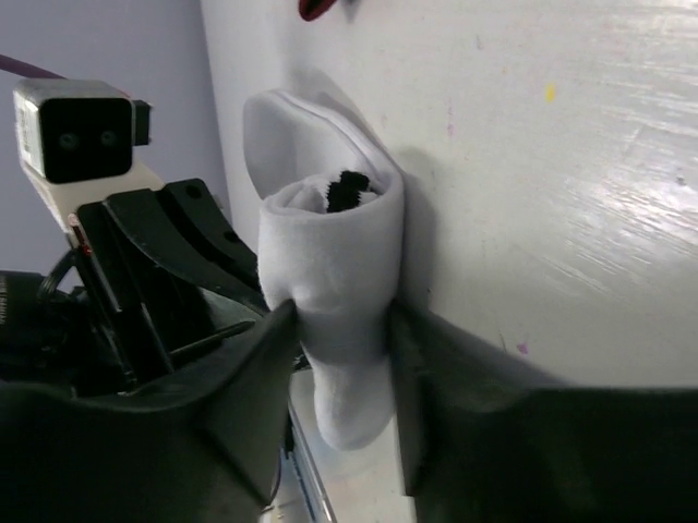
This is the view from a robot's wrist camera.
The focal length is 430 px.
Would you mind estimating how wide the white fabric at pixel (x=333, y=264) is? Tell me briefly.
Roughly 4.5 cm.
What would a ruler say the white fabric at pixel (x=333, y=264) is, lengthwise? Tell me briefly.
It comes to about 13.0 cm.
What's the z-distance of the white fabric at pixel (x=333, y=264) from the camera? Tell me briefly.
12.2 cm from the camera.
